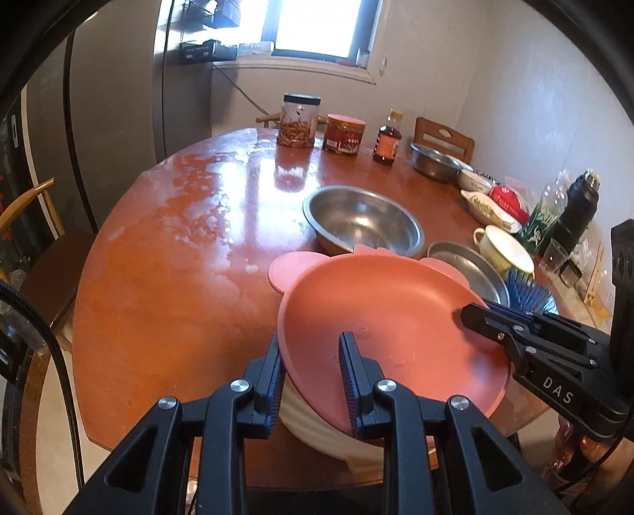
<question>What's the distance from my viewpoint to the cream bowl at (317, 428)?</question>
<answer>14.4 centimeters.</answer>
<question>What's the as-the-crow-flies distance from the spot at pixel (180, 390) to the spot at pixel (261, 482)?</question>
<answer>8.8 centimeters.</answer>
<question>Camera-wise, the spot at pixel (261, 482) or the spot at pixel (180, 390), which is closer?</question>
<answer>The spot at pixel (261, 482).</answer>
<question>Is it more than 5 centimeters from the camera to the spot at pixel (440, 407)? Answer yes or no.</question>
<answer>Yes.</answer>
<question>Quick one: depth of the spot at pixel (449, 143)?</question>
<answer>110.6 centimeters.</answer>
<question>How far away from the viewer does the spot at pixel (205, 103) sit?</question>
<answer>94.7 centimeters.</answer>
